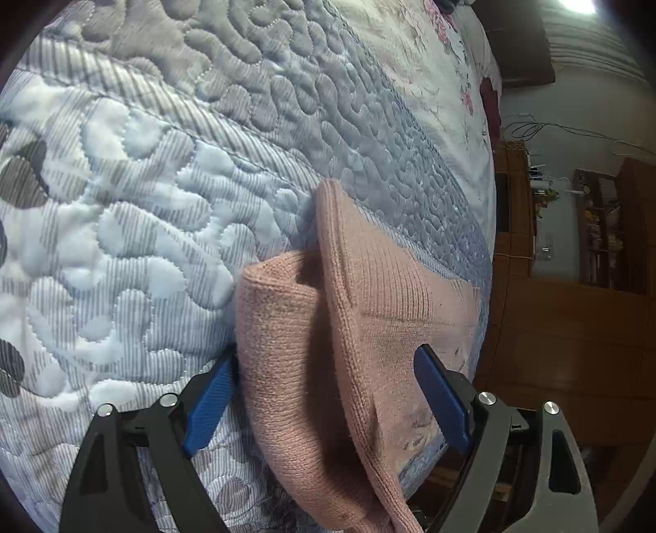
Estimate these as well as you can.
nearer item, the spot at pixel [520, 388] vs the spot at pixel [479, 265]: the spot at pixel [479, 265]
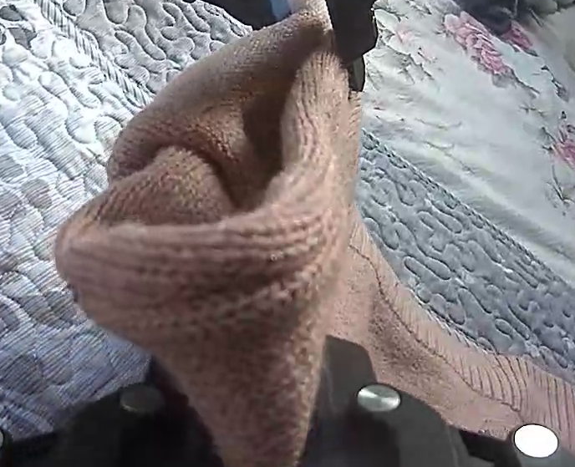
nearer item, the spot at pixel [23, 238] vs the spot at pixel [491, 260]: the spot at pixel [23, 238]
